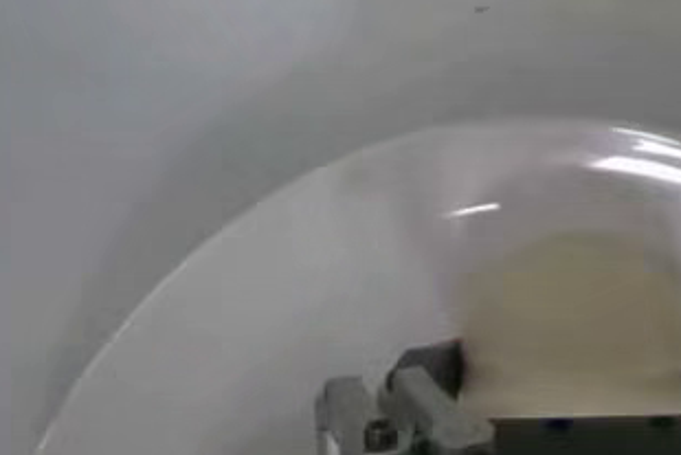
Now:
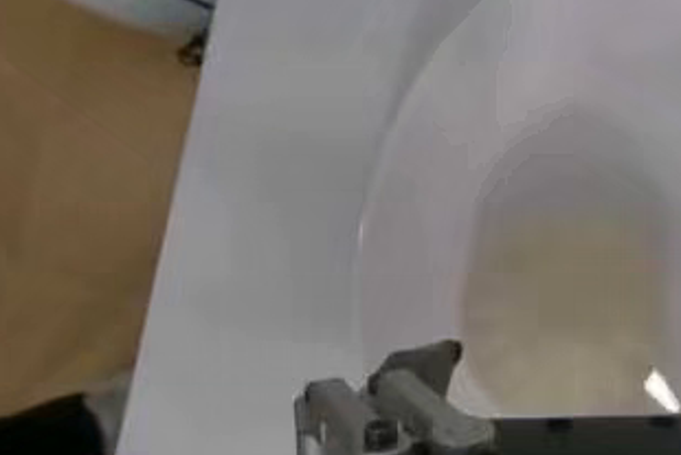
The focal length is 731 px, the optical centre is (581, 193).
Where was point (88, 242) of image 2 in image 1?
out of view
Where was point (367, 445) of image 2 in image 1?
on the gripper
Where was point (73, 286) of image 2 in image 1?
out of view
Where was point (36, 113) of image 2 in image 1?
out of view
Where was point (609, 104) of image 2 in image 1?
hidden
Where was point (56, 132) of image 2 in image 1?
out of view
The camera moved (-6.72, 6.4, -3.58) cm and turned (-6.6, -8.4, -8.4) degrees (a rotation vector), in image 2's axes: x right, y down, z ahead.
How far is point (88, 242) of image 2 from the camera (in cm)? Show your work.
Match in image 1: out of view, so can't triangulate
Estimated depth ≈ 104.7 cm
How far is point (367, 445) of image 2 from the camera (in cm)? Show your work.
Match in image 1: it moves with the camera, so can't triangulate
Estimated depth ≈ 14.5 cm
